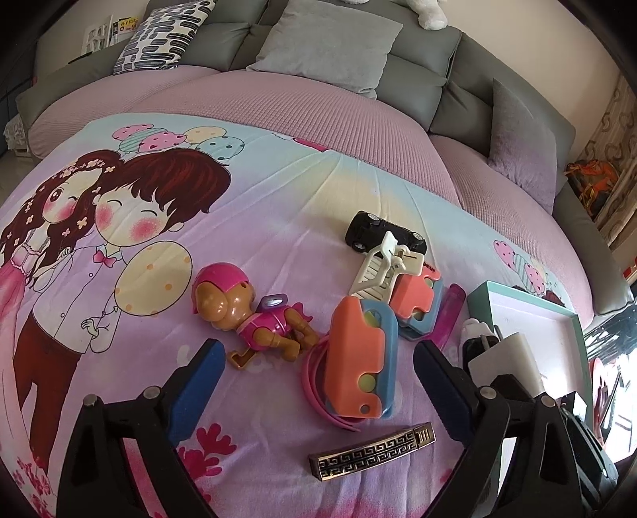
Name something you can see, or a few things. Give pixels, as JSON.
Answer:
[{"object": "black toy car", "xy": [384, 235]}]

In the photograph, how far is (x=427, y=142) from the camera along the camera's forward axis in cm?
50.8

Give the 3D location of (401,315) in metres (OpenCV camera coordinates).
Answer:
(0.060, 0.029, 0.165)

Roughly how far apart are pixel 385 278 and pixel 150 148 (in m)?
0.30

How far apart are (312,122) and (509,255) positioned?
0.39 meters

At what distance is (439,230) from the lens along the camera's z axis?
0.27 meters

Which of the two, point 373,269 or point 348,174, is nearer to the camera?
point 373,269

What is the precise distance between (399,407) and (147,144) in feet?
1.24

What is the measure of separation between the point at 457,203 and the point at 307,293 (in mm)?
389

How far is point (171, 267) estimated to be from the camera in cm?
15.6

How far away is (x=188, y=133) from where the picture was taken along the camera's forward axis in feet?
0.82

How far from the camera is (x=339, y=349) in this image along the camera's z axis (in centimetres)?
12.6

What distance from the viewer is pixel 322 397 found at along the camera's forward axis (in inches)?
5.10

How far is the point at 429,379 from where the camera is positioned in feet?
0.30

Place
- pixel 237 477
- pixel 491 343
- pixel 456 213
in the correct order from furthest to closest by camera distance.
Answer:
pixel 456 213 > pixel 491 343 > pixel 237 477

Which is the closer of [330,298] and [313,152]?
[330,298]

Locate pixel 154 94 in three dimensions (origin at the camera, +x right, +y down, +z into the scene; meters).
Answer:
(-0.376, -0.416, 0.353)

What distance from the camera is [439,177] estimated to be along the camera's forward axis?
1.292 ft
